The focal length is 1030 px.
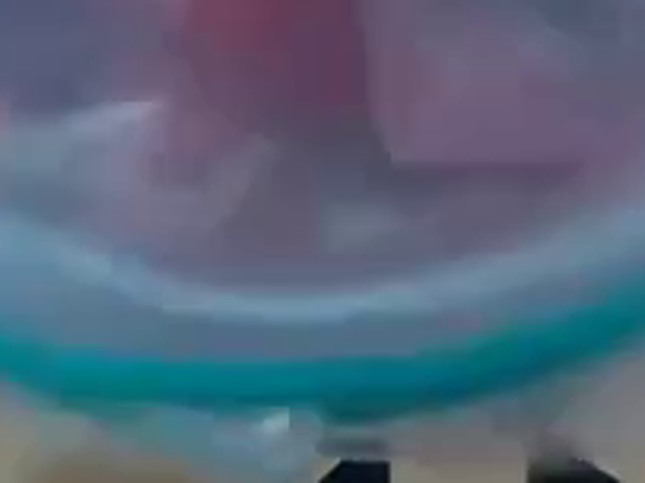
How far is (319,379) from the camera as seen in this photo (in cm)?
18.9

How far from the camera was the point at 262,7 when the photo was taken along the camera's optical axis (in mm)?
219

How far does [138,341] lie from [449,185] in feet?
0.22

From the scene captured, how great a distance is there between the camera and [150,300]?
0.20 m

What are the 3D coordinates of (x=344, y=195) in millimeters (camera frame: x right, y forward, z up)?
(5, 201, 9)

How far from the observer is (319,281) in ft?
0.64

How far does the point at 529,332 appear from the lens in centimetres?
18.8

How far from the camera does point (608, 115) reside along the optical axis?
199 mm

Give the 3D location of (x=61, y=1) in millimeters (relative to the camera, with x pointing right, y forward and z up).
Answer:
(-54, 222, 49)

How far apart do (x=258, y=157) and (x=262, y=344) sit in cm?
3.8

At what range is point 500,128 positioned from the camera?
201mm

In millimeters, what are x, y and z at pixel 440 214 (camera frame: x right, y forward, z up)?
(23, 196, 5)

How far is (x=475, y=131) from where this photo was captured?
202mm

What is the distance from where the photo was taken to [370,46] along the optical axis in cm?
21.3
